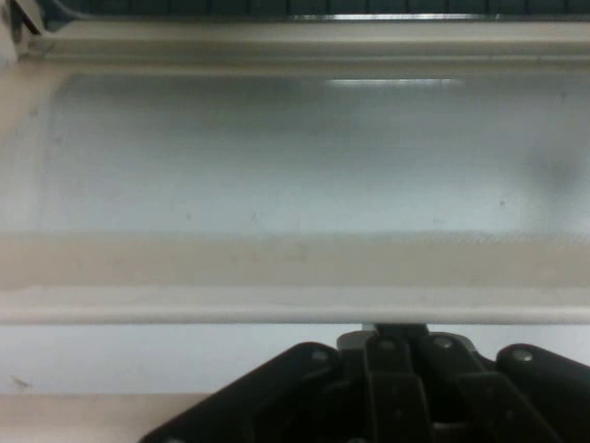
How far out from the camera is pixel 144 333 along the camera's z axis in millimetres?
362

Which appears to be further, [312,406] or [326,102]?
[326,102]

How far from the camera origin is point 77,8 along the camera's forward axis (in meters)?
0.364

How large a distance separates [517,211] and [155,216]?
21.8 cm

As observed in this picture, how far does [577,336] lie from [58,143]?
1.082ft

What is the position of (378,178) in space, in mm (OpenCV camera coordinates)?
(51, -27, 382)

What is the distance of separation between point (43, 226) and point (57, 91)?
86 millimetres

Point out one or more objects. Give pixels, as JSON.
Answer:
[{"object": "door glass", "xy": [285, 162]}, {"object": "handle bar", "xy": [265, 303]}]

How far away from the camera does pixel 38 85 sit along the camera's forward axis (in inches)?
15.10

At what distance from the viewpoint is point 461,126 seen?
0.390 metres

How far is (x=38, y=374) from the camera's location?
354 millimetres

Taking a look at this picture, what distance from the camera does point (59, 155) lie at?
38.1cm

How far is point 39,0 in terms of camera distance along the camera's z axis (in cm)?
34.7

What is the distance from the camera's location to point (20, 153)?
0.382m

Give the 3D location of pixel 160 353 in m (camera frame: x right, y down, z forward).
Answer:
(-0.077, 0.075, 0.357)

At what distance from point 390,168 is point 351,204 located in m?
0.034

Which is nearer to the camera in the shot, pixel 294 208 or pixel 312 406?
pixel 312 406

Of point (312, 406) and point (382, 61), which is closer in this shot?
point (312, 406)
